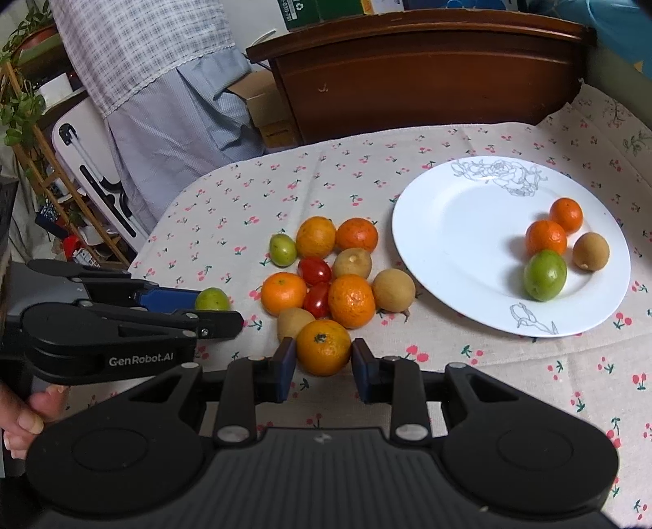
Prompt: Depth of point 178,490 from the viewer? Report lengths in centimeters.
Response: 3.7 cm

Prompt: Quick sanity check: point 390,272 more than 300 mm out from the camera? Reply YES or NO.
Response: NO

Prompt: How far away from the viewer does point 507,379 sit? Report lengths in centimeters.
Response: 14.0 cm

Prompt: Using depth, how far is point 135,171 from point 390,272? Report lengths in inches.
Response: 26.5 in

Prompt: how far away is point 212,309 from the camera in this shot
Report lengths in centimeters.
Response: 20.3 cm

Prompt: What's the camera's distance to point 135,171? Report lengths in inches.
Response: 23.2 in

